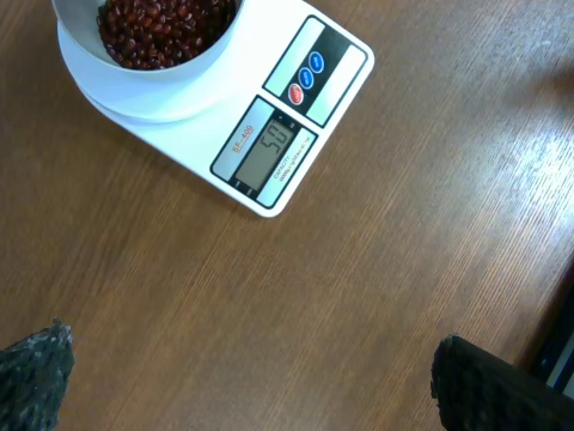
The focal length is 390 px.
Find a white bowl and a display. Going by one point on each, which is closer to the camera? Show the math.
White bowl: at (84, 17), depth ≈ 26.0 cm
Display: at (275, 138), depth ≈ 29.1 cm
Depths: 26.0 < 29.1
Answer: white bowl
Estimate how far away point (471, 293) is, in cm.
30.0
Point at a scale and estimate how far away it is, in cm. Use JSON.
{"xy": [240, 120], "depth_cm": 28.8}
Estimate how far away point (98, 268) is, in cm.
30.7
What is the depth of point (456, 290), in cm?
30.0
